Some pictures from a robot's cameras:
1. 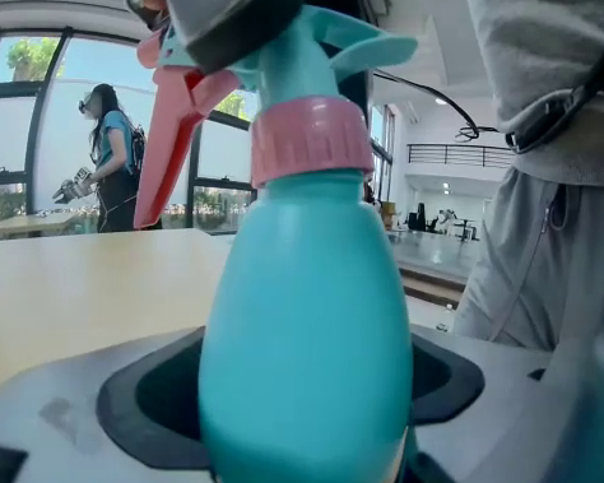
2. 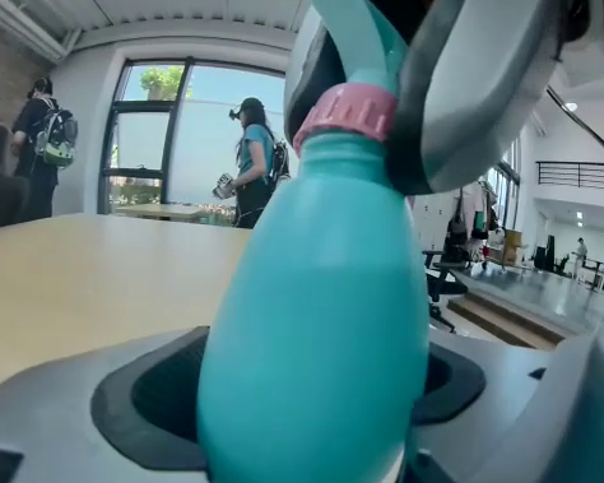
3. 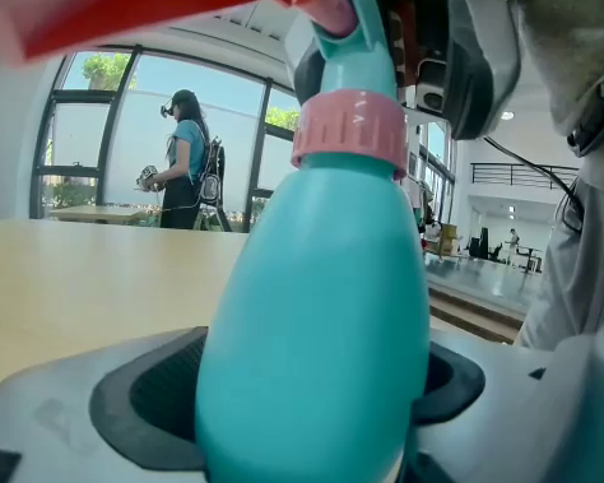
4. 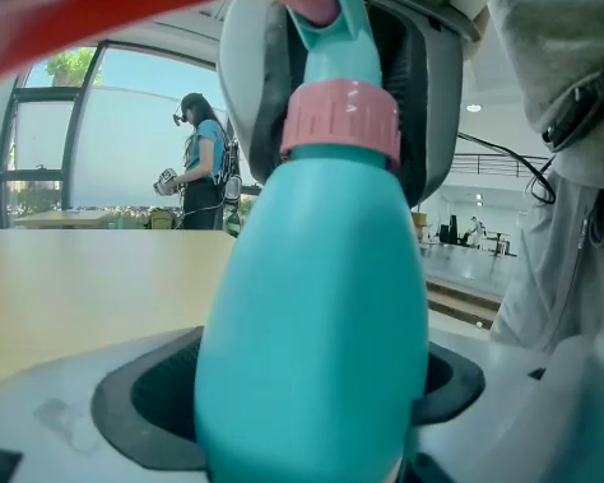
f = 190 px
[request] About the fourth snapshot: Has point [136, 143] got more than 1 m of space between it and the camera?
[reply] yes
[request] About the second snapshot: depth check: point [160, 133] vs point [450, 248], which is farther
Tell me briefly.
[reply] Point [450, 248] is the farther one.
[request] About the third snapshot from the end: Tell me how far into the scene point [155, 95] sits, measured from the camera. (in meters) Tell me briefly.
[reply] Around 1.51 m.
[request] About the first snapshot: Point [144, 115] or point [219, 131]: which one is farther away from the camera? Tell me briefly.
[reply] point [219, 131]
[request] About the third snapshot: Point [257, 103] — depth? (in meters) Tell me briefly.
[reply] Somewhere near 1.97 m.
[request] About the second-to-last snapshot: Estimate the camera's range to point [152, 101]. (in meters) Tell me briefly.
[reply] I'd estimate 1.39 m.
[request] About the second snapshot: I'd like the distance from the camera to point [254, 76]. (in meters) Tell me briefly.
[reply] Point [254, 76] sits about 1.79 m away.
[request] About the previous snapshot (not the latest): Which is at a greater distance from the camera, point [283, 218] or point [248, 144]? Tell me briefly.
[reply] Point [248, 144] is further.
